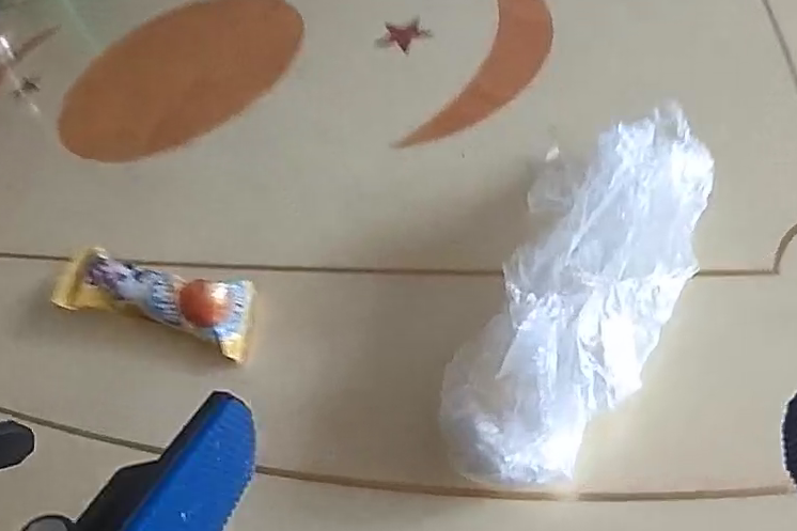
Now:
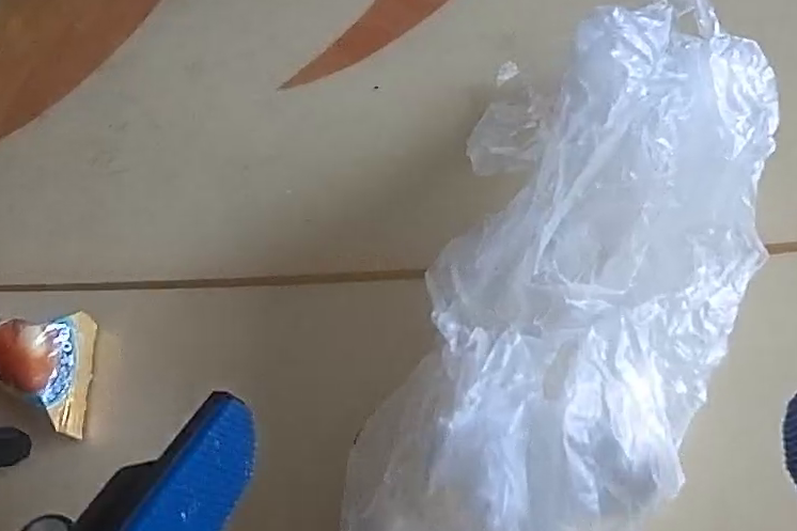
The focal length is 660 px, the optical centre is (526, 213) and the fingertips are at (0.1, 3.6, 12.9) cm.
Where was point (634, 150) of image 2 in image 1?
[624, 200]
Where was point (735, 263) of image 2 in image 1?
[679, 269]
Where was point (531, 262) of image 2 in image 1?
[564, 258]
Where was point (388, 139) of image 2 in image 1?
[471, 189]
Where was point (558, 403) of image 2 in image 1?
[575, 325]
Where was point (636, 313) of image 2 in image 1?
[619, 285]
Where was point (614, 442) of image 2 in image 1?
[604, 348]
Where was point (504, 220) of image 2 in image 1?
[551, 234]
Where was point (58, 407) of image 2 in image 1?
[229, 339]
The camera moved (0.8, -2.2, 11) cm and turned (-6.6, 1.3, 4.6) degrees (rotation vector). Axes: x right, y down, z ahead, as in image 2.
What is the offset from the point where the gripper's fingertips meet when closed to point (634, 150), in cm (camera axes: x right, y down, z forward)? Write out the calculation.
Match in image 1: (624, 200)
Lens distortion: too large to triangulate
Estimated depth ≈ 13.6 cm
Right of the camera = (x - centre x) · depth / focal length = (634 - 526) · 13.6 / 660 = 2.2 cm
Down from the camera = (y - centre y) · depth / focal length = (150 - 213) · 13.6 / 660 = -1.3 cm
From the fingertips = (right, down, depth) - fingertips = (2.2, -1.3, 13.6) - (0.1, 3.6, 12.9) = (2.1, -4.9, 0.7) cm
Between the fingers? no
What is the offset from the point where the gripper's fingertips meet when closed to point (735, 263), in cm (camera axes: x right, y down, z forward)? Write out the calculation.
Match in image 1: (679, 269)
Lens distortion: small
With the camera's turn undone = (679, 269) rotated by (6.6, -1.3, -4.6) degrees = (664, 181)
Shift in y = 181 - 263 = -82 px
Pixels from centre = 181 - 213 = -32 px
Depth = (focal length · move down - pixels from centre · move ahead) / shift = (660 · (-2.2) - (-32) · 11) / (-82) = (-1452 - (-352)) / (-82) = -1100 / (-82) = 13.4 cm
Right of the camera ≈ 4.4 cm
Down from the camera ≈ 1.0 cm
From the fingertips = (right, down, depth) - fingertips = (4.4, 1.0, 13.4) - (0.1, 3.6, 12.9) = (4.3, -2.6, 0.5) cm
Between the fingers? no
